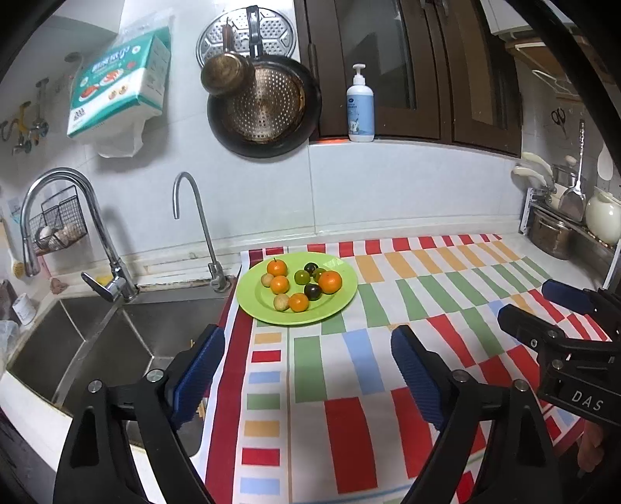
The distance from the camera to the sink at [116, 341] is 37.7 cm.
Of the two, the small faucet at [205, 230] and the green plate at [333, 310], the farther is the small faucet.
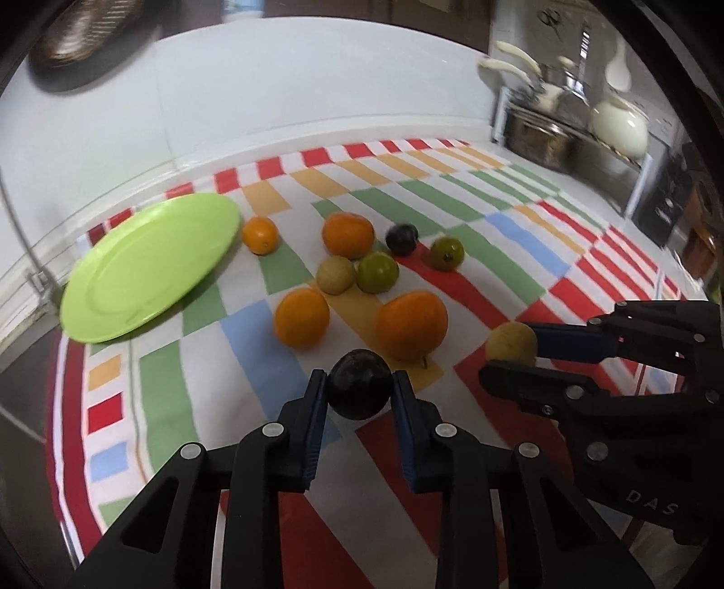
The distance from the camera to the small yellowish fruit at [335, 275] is 18.1 cm.
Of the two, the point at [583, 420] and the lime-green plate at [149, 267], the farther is the lime-green plate at [149, 267].
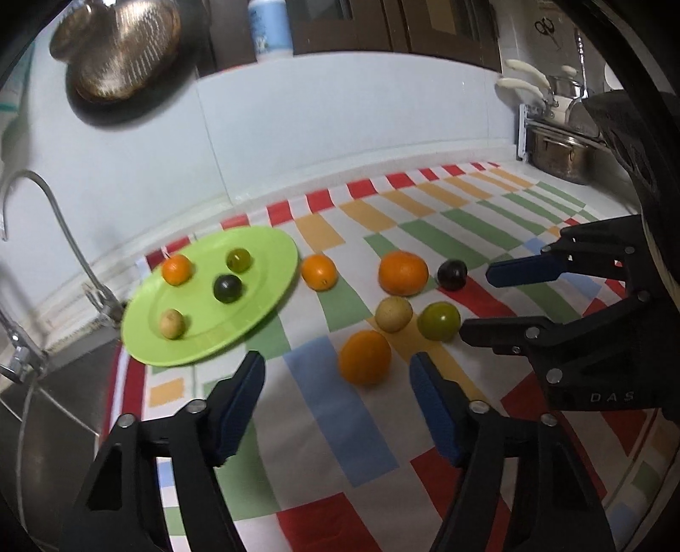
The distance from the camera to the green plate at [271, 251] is 28.2 cm.
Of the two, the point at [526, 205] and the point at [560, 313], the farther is the point at [526, 205].
